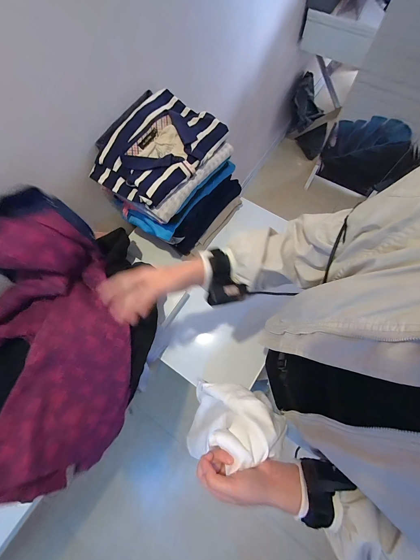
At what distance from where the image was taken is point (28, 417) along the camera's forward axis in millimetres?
441

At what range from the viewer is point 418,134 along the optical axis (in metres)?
1.15

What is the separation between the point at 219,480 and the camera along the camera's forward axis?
324 mm

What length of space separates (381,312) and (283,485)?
279 millimetres

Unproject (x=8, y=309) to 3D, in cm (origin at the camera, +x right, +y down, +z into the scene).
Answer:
(-45.7, 6.6, 54.7)

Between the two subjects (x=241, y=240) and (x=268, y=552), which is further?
(x=268, y=552)

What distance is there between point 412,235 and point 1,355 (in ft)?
2.52

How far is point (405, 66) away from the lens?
40.84 inches

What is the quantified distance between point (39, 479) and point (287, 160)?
203.3 cm

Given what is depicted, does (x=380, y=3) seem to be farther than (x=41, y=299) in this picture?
Yes

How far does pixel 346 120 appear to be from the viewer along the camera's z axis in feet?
4.25

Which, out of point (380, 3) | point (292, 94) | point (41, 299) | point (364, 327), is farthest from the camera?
point (292, 94)

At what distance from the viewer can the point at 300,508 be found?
32.0cm

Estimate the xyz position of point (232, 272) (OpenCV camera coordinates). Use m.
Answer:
(0.040, -0.013, 0.417)

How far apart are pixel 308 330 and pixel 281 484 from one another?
217mm

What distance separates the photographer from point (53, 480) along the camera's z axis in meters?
0.43

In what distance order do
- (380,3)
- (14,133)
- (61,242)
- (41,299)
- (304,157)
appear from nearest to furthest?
(61,242) < (41,299) < (14,133) < (380,3) < (304,157)

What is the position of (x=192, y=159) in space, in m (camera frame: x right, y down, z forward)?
(-0.041, -0.283, 0.568)

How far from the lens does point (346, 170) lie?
1.54 meters

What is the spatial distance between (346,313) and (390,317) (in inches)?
1.89

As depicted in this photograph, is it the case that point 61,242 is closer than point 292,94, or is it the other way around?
point 61,242

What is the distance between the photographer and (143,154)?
571 millimetres

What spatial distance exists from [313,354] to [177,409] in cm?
124.2
